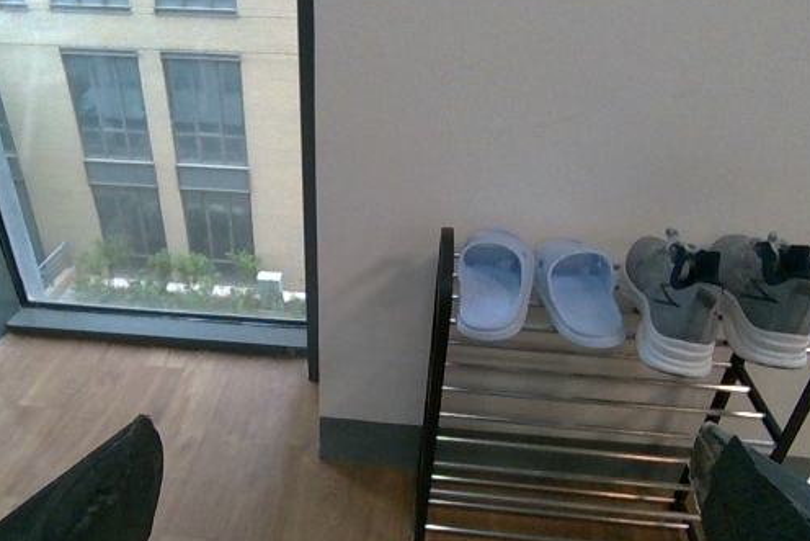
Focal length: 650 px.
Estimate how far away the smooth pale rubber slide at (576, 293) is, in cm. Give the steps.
True size: about 14.3 cm
Edges: (567, 238), (585, 345)
Size in pixels = sqrt((585 - 567)^2 + (345 - 238)^2) = 109 px
Depth = focal length * true size / size in pixels = 650 * 14.3 / 109 = 85.3 cm
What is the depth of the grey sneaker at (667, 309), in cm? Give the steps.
True size: about 17.0 cm
Edges: (660, 369), (676, 233)
Size in pixels = sqrt((676 - 660)^2 + (369 - 233)^2) = 137 px
Depth = focal length * true size / size in pixels = 650 * 17.0 / 137 = 80.7 cm
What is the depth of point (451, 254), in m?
0.82
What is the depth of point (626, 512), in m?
1.10
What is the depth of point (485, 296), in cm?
82.7
